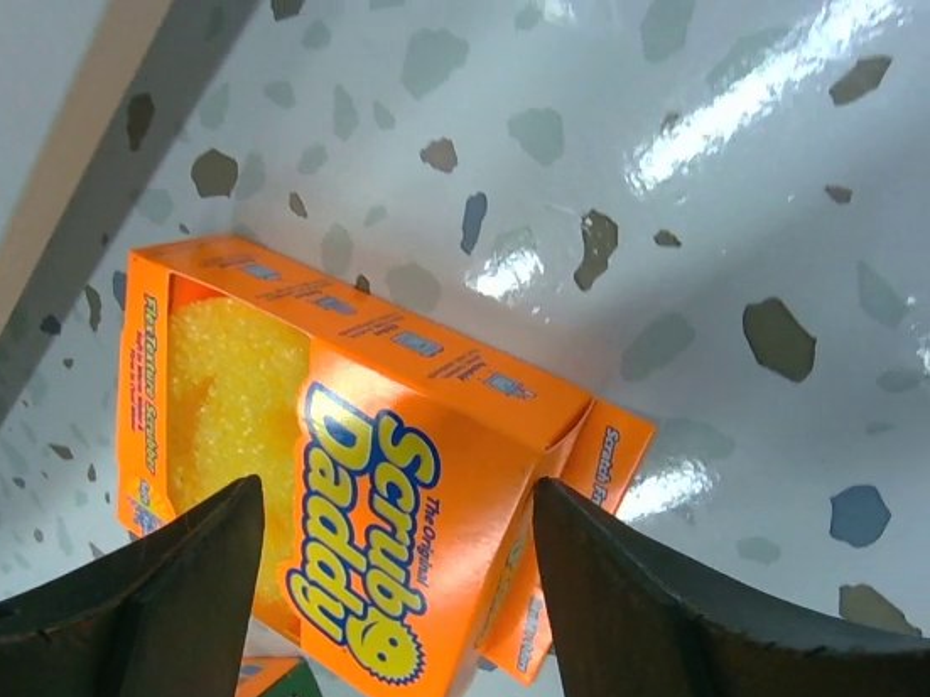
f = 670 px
- How far does the hand need to go straight ahead to be even with the shelved sponge pack at (399, 439) in centimeters?
- 1.7 centimeters
